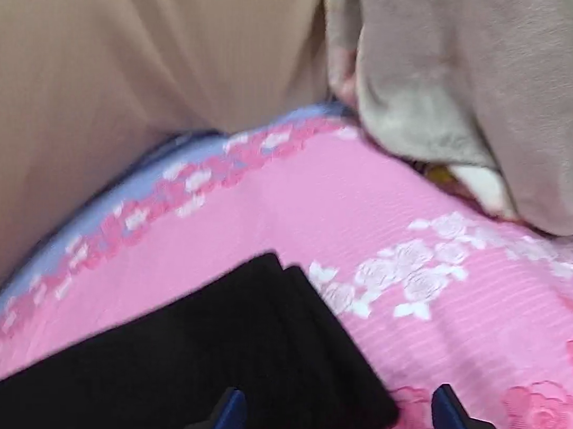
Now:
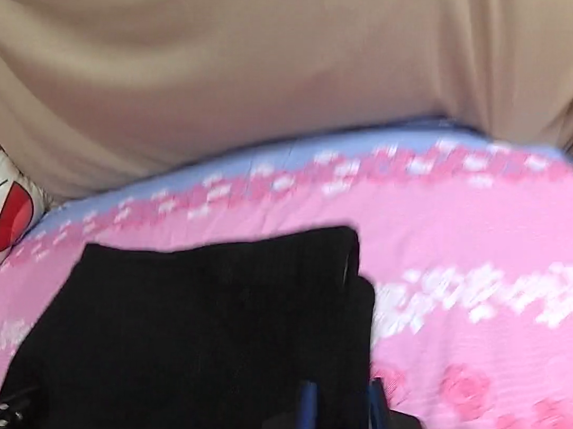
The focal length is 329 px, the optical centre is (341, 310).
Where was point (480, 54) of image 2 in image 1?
[168, 53]
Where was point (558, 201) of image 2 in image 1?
[277, 189]
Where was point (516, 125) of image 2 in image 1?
[246, 105]
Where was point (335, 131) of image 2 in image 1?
[84, 204]
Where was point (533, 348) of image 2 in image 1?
out of view
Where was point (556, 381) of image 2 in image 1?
out of view
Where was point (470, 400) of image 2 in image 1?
out of view
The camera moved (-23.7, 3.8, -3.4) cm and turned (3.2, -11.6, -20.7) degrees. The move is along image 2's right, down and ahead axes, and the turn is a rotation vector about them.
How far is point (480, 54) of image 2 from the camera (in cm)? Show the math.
In image 1: (168, 53)
Lens distortion: too large to triangulate
Estimated depth ≈ 33.9 cm
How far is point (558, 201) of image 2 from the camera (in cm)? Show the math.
In image 1: (277, 189)
Lens distortion: too large to triangulate
Estimated depth ≈ 33.3 cm
